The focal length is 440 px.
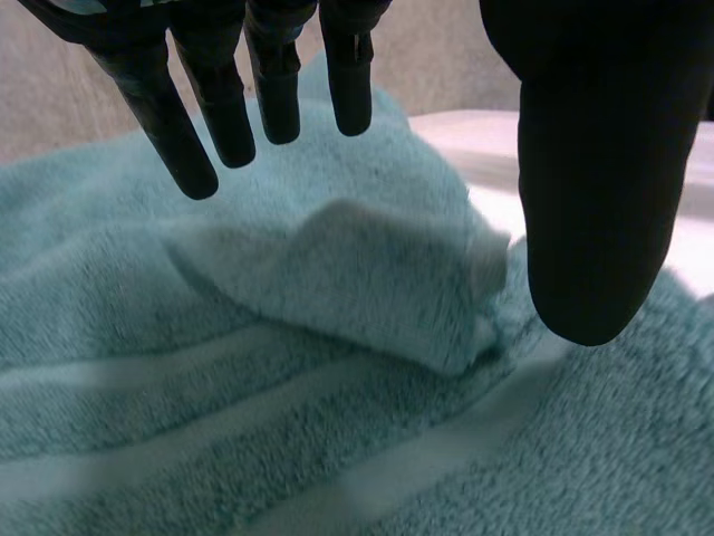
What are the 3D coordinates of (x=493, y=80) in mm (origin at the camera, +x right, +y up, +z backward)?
(285, 401, -915)

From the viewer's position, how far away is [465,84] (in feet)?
2.87

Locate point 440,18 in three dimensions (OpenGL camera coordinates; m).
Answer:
(0.149, 0.461, -0.791)

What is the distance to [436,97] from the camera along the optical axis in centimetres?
84.5

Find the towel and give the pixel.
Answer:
[368,280]

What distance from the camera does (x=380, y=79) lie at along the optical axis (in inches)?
30.03

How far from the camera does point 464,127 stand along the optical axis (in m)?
0.70

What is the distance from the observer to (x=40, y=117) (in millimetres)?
520

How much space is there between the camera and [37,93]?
1.676 ft

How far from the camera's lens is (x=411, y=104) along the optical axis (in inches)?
32.12

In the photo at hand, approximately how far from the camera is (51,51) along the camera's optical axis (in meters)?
0.51
